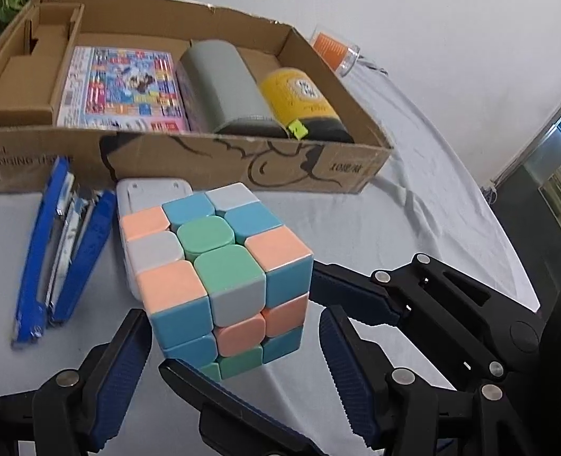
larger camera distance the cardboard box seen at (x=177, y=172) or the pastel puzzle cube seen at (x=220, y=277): cardboard box
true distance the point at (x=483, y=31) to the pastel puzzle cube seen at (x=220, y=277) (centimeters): 136
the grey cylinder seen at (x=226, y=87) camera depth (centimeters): 28
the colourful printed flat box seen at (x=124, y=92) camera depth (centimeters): 28
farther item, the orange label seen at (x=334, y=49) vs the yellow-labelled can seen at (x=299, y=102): orange label
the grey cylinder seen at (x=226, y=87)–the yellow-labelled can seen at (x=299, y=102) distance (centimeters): 8
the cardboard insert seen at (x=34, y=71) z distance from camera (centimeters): 23
